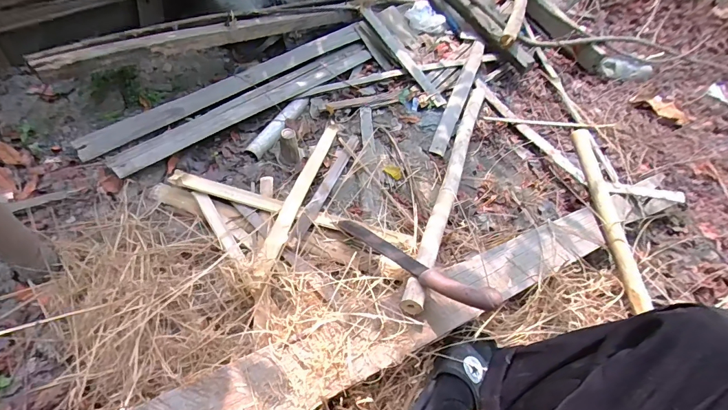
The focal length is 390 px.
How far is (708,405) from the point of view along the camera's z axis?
34.8cm

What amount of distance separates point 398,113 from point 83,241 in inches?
33.67

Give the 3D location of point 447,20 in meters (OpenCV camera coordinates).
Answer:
(0.338, -0.748, 1.563)

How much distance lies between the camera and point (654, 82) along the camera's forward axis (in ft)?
5.228

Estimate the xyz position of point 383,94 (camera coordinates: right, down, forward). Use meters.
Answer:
(0.062, -0.349, 1.220)

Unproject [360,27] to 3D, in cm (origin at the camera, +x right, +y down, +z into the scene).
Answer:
(-1.3, -62.2, 135.5)

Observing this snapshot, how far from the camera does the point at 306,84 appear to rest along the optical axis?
1183 millimetres

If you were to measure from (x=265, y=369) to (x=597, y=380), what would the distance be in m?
0.428

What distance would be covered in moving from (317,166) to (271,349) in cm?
53.6

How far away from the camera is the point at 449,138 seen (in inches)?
44.50

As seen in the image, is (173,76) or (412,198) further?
(173,76)

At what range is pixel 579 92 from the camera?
150.3 cm

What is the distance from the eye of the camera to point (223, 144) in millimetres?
1040

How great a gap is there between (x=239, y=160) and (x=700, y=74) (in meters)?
2.133

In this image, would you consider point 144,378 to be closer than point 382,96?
Yes

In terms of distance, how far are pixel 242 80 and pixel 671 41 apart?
2.227 m

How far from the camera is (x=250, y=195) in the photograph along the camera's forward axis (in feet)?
2.943

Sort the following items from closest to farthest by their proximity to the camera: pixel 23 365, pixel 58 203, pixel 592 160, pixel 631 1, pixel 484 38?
pixel 23 365, pixel 58 203, pixel 592 160, pixel 484 38, pixel 631 1

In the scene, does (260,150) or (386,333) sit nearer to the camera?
(386,333)

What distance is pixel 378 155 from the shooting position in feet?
3.414

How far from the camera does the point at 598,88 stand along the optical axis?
4.969 feet

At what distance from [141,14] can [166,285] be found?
96.1cm

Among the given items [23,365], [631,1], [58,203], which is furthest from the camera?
[631,1]
